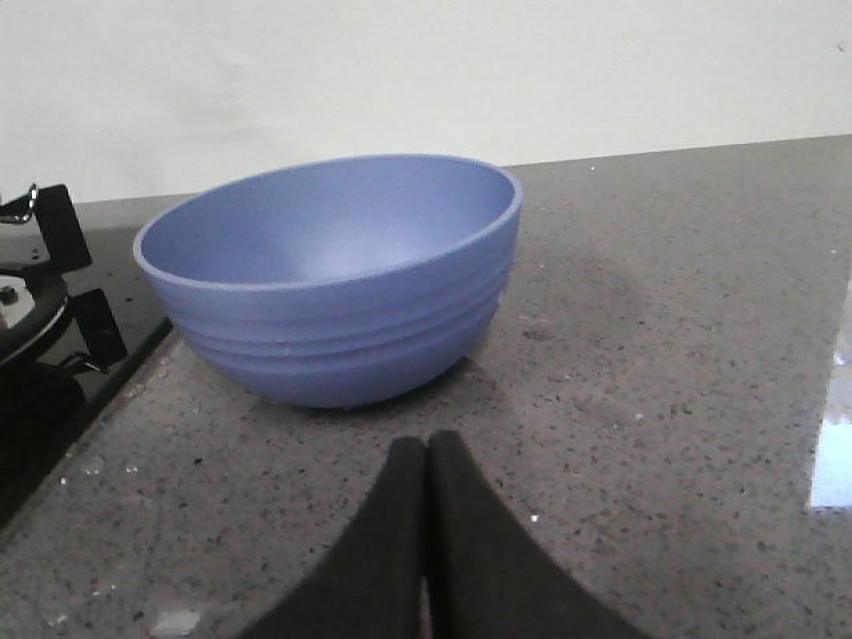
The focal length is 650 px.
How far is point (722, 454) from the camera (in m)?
0.22
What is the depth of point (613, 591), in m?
0.17
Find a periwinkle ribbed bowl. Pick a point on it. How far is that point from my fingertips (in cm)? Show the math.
Where the fingertips would meet: at (434, 482), depth ≈ 11.7 cm
Periwinkle ribbed bowl: at (336, 282), depth ≈ 19.8 cm
Ahead = object depth - fingertip depth = 19.8 - 11.7 = 8.1 cm
Right of the fingertips ≈ -3.0 cm
Down from the fingertips ≈ -3.9 cm
Distance = √(ahead² + right² + down²) = √(8.1² + (-3.0)² + (-3.9)²) = 9.5 cm
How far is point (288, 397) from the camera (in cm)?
23.9
